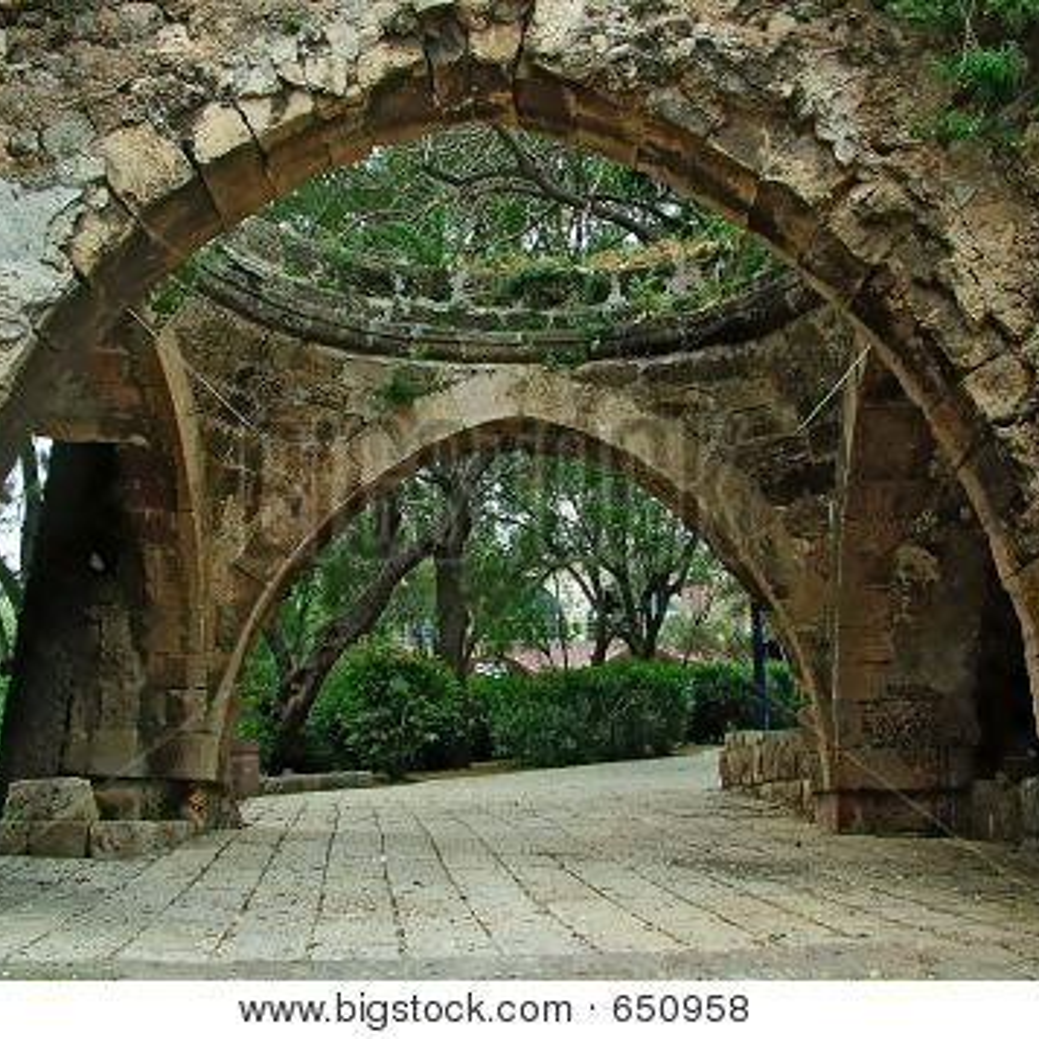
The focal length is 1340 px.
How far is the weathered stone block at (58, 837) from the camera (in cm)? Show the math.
Edges: (27, 839), (89, 840)
Real size ~ 29.0 cm
Size in pixels = sqrt((89 - 27)**2 + (840 - 839)**2) = 62 px
Distance = focal length * real size / size in pixels = 1340 * 29.0 / 62 = 626.8 cm
